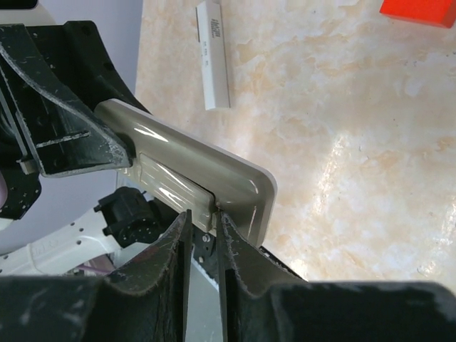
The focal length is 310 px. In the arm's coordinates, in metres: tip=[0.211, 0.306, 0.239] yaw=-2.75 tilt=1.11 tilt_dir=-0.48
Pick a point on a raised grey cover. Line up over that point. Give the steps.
Raised grey cover: at (169, 184)
Going straight down, the gripper lands at: (396, 179)
Error right in the image ≈ -0.026 m
Error up in the image ≈ 0.012 m
Image right, in the arm's axes = (cos(yaw), sin(yaw)) = (cos(-2.75), sin(-2.75)) = (-0.924, -0.382)
Image up, in the arm's axes = (-sin(yaw), cos(yaw)) = (0.382, -0.924)
Move = error right · image right + error up · image up = -0.026 · (-0.924, -0.382) + 0.012 · (0.382, -0.924) = (0.029, -0.001) m
Goal = tip + move = (0.211, 0.306) + (0.029, -0.001) = (0.240, 0.305) m
Distance to move = √(0.029² + (-0.001)²) = 0.029 m
Lined up already (within 0.02 m)? 0.029 ≥ 0.02, so no
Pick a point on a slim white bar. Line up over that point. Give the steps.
Slim white bar: at (215, 57)
Going straight down, the gripper lands at: (396, 179)
Error right in the image ≈ -0.238 m
Error up in the image ≈ 0.151 m
Image right, in the arm's axes = (cos(yaw), sin(yaw)) = (cos(-2.75), sin(-2.75)) = (-0.924, -0.382)
Image up, in the arm's axes = (-sin(yaw), cos(yaw)) = (0.382, -0.924)
Move = error right · image right + error up · image up = -0.238 · (-0.924, -0.382) + 0.151 · (0.382, -0.924) = (0.278, -0.049) m
Goal = tip + move = (0.211, 0.306) + (0.278, -0.049) = (0.489, 0.257) m
Distance to move = √(0.278² + (-0.049)²) = 0.282 m
Lined up already (within 0.02 m)? 0.282 ≥ 0.02, so no
